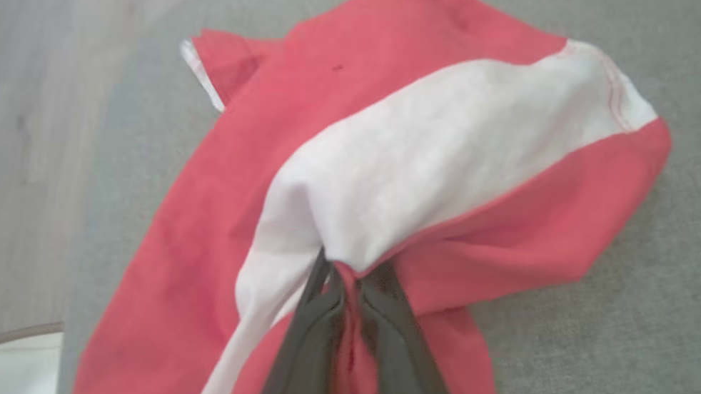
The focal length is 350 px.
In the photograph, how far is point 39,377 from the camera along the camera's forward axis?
1.358 ft

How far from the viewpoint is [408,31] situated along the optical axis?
0.420ft

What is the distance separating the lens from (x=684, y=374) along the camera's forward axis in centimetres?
10.5

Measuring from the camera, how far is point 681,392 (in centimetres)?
10.3

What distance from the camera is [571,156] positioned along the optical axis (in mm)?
110

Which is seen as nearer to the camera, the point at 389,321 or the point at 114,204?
the point at 389,321

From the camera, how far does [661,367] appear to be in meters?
0.11

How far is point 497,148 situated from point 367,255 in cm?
4.9

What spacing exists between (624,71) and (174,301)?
0.685ft

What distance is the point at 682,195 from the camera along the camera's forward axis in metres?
0.13

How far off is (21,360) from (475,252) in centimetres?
57.4

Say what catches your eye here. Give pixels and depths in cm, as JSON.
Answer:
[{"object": "garment", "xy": [437, 146], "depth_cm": 9.6}]

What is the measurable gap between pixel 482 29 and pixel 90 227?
218mm

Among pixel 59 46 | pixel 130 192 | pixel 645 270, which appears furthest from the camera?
pixel 59 46

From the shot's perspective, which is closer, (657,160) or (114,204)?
(657,160)

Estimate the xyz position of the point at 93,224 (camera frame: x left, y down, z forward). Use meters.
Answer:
(0.140, 0.015, 0.186)

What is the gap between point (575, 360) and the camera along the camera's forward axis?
0.367 feet

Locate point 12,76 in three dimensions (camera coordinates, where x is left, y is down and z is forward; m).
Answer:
(0.799, -0.286, 0.806)
